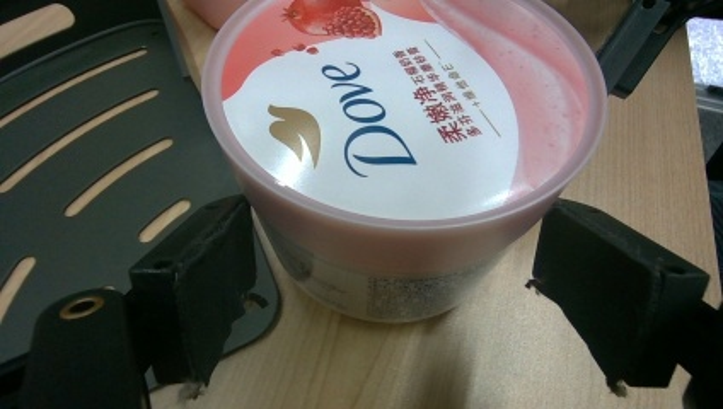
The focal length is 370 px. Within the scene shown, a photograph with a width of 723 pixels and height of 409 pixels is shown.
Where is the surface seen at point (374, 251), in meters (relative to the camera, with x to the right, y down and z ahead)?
(0.002, 0.009, 0.070)

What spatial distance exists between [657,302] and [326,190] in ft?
0.192

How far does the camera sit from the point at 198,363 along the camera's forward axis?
6.7cm

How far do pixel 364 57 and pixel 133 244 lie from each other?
13.4 cm

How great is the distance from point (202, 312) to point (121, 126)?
168 mm

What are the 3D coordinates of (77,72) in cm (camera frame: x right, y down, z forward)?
(-16.7, -7.8, 21.5)

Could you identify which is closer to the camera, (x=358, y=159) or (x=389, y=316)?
(x=358, y=159)

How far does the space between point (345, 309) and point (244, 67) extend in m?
0.070

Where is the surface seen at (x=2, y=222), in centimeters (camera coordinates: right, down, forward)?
(-16.1, 0.8, 16.5)

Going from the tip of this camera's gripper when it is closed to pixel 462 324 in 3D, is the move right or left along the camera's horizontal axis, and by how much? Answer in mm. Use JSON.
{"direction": "right", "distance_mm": 28}

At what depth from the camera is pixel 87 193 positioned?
172 mm

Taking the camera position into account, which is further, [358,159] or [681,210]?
[681,210]

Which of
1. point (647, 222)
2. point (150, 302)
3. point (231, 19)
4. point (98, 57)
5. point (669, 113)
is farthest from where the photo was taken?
point (98, 57)

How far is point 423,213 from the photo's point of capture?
2.49 inches

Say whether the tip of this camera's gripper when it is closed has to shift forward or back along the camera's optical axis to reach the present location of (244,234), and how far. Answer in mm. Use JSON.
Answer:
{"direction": "back", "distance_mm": 25}

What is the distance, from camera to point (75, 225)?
16.3cm

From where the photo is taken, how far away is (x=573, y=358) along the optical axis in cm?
13.0

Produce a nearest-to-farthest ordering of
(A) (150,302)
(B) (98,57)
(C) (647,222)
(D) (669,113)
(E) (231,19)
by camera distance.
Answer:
(A) (150,302) → (E) (231,19) → (C) (647,222) → (D) (669,113) → (B) (98,57)

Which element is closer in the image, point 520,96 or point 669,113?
point 520,96

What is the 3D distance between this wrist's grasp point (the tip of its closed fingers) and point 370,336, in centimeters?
4.8

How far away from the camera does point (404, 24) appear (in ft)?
0.282

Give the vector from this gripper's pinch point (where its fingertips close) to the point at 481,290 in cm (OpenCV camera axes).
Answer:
(3.7, 2.6, 3.1)

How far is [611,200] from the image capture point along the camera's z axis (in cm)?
16.4

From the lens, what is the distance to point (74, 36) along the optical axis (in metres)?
0.223

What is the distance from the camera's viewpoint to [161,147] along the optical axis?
18.6cm

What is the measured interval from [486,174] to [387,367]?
0.091m

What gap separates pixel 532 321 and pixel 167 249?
0.415 ft
